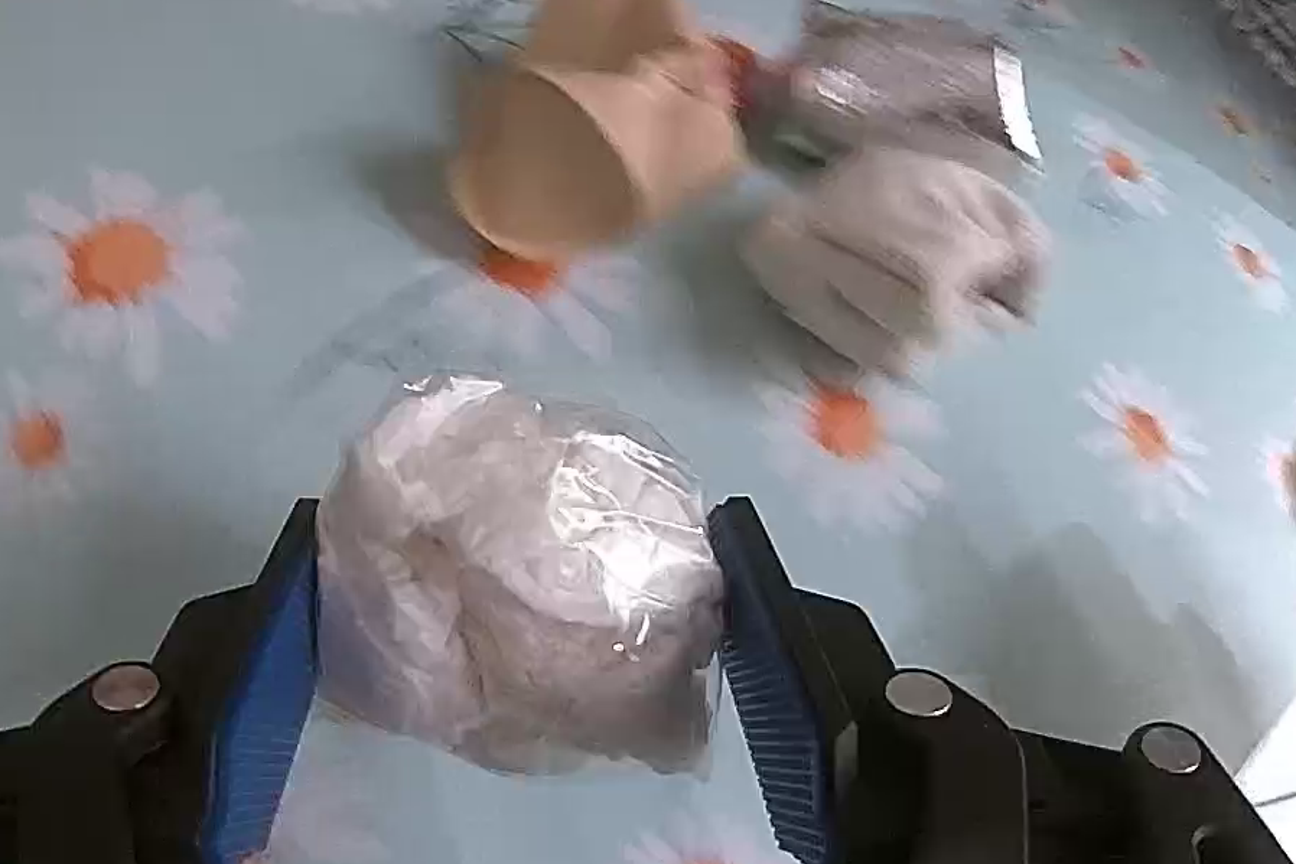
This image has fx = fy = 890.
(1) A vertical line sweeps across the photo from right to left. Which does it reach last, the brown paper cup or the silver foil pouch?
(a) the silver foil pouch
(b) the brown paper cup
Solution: b
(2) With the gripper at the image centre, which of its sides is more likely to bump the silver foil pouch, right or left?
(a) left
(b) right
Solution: b
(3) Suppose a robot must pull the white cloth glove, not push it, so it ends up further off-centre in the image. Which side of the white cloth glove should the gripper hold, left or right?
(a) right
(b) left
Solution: a
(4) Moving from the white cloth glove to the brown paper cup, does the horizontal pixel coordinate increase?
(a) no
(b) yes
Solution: a
